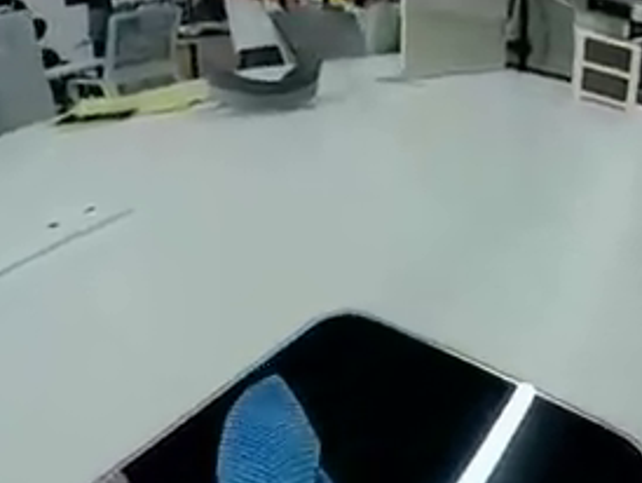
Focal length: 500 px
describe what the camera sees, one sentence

A white table in an office-like room, with a glossy black panel and a blue textured piece in the foreground and chairs and clutter behind.

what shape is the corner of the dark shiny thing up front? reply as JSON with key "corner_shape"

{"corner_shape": "rounded"}

Where along the depth axis is the spot at pixel column 380, row 165, counting from the camera? I need it in m.

0.454

Report the depth value at the spot at pixel column 518, row 451. I need it in m.

0.155

Distance from camera to the white table near column 66, row 324: does it exceed 0.3 meters?

No.

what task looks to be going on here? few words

unclear, maybe wiping or handling a glossy panel

Let me know the depth of the spot at pixel column 226, row 463. I need it in m.

0.118

